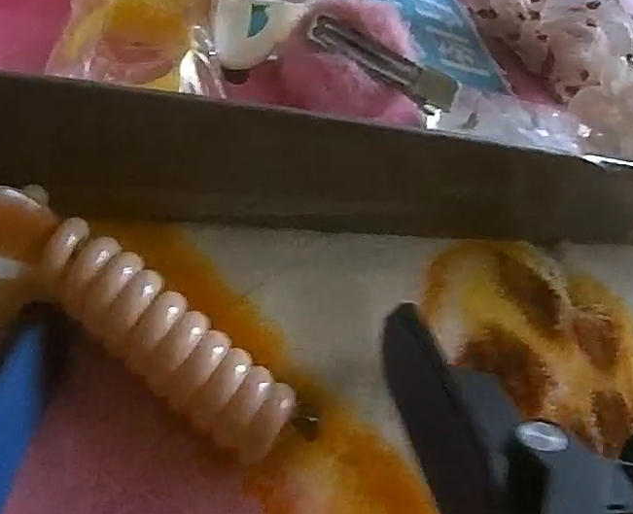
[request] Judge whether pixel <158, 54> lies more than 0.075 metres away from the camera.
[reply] Yep.
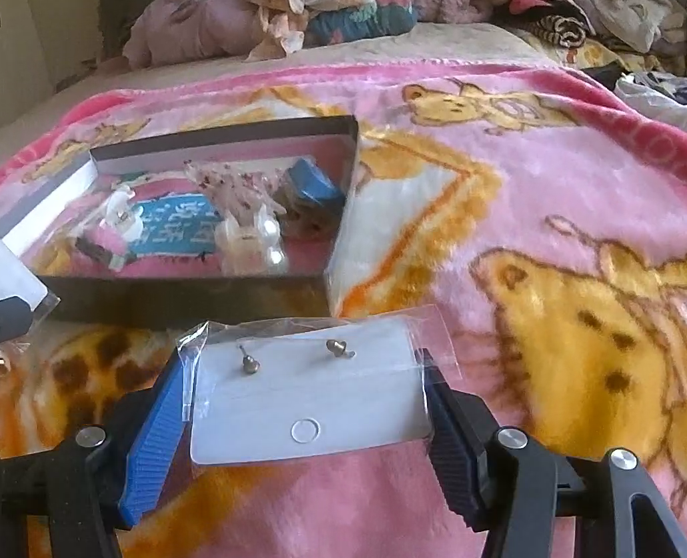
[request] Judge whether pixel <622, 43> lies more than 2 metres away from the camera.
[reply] Nope.
